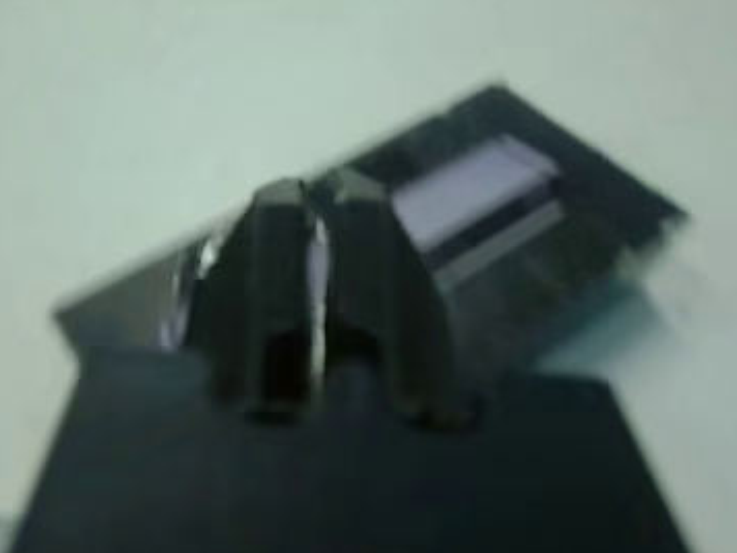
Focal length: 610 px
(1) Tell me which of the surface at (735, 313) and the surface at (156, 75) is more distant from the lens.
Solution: The surface at (156, 75)
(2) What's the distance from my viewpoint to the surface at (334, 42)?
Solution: ~18.0cm
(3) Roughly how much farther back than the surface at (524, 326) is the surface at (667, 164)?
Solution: ~4.7cm
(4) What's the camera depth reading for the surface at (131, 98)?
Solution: ~16.4cm
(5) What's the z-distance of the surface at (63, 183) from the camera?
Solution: ~14.7cm
